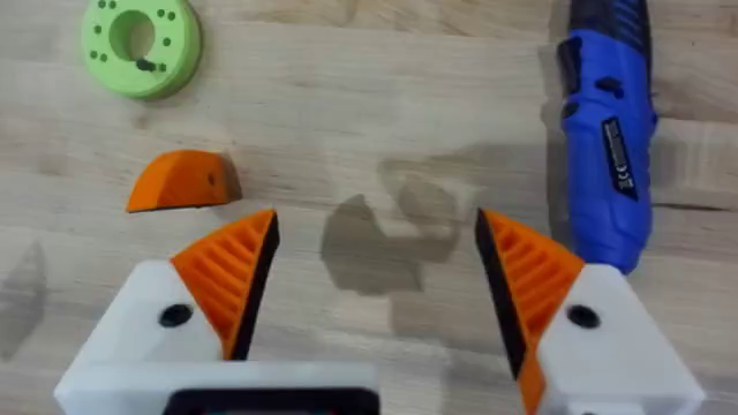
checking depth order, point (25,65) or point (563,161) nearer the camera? point (563,161)
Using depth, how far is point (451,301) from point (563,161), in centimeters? 13 cm
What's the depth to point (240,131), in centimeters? 33 cm
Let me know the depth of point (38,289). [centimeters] 36 cm
